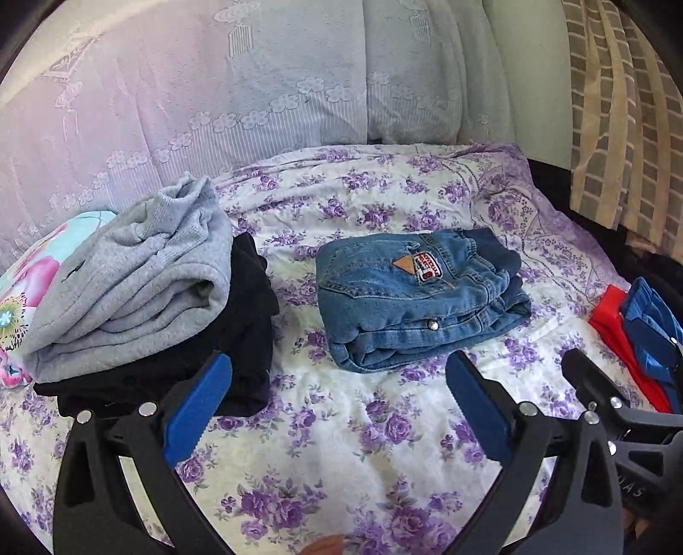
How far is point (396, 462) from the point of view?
14.3 cm

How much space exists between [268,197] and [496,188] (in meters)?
0.443

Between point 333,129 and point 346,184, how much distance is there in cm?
14.1

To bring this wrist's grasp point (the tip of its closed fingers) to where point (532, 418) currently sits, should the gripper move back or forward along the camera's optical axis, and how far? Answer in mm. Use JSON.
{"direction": "back", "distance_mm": 74}

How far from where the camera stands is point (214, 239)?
0.614 ft

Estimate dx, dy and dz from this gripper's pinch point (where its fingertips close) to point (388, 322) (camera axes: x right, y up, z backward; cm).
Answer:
(4.0, 0.3, -6.8)

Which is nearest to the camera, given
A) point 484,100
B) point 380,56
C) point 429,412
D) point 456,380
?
point 456,380

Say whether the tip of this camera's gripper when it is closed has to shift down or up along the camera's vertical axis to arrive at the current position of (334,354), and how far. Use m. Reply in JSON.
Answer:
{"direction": "down", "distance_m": 0.024}

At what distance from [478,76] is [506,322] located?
2.132 feet

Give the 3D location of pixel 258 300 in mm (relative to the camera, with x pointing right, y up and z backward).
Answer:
(-64, -16, -208)

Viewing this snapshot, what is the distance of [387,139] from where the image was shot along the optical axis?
49.4 cm

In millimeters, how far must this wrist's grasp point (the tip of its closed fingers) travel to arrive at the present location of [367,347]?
77

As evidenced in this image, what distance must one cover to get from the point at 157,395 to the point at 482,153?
70.9 centimetres

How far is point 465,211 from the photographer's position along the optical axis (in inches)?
16.45

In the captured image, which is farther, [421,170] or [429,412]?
[421,170]

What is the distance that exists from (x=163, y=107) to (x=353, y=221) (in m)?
0.457

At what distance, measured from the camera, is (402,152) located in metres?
0.489

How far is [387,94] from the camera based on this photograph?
1.392 feet

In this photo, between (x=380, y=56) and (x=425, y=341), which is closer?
(x=425, y=341)

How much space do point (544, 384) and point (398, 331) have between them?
0.507 feet

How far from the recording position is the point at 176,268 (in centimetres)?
15.4

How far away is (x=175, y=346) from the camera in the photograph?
6.29 inches

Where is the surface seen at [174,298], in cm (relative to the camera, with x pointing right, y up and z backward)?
(-11.9, -1.3, -16.4)

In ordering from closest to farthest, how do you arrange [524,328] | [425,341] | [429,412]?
[429,412] → [425,341] → [524,328]

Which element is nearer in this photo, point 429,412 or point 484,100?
point 429,412

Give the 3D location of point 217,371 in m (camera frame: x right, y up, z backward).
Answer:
(-0.050, -0.037, -0.096)

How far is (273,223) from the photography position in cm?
41.7
